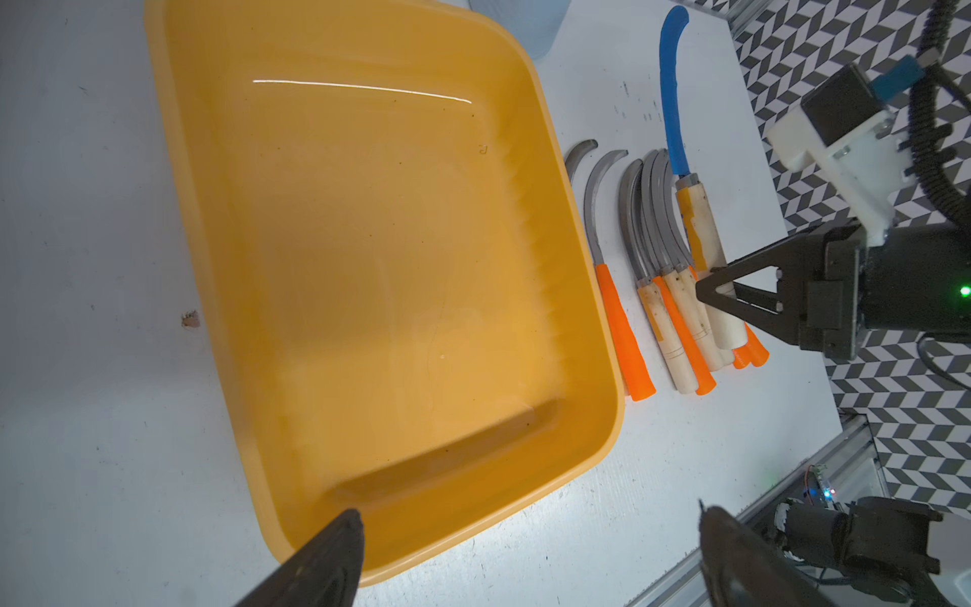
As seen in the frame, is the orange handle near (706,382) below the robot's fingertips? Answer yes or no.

No

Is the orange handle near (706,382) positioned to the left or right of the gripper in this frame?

Right

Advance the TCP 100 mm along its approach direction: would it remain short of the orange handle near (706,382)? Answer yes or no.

Yes

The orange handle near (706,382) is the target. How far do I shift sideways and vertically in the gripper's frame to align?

Right 235 mm, down 154 mm

